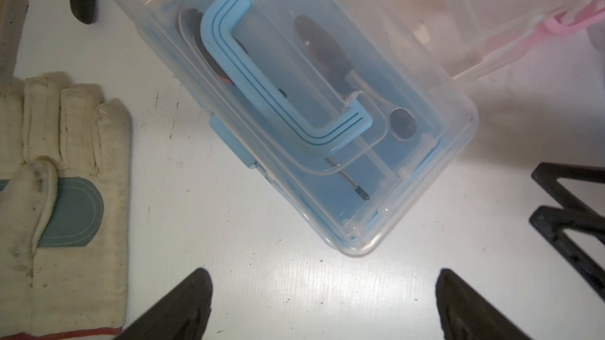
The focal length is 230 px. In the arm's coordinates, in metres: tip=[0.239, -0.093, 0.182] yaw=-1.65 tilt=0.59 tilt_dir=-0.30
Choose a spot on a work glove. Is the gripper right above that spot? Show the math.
Work glove: pixel (63, 196)
Where the gripper would land: (302, 214)
Error right in the picture: about -0.255 m
Error up in the picture: about 0.021 m
Picture right, in the arm's axes = (cos(yaw), sin(yaw)) = (cos(-1.65), sin(-1.65)) = (-0.079, -0.997)
Picture up, in the arm's axes = (-sin(yaw), cos(yaw)) = (0.997, -0.079)
Move = error right * picture right + error up * picture up = -0.255 * (-0.079, -0.997) + 0.021 * (0.997, -0.079) = (0.041, 0.253) m
Target = tip + move = (0.239, -0.093) + (0.041, 0.253) = (0.280, 0.160) m
Distance to move = sqrt(0.041^2 + 0.253^2) = 0.256 m
Lined up (within 0.02 m)? 0.256 >= 0.02, so no
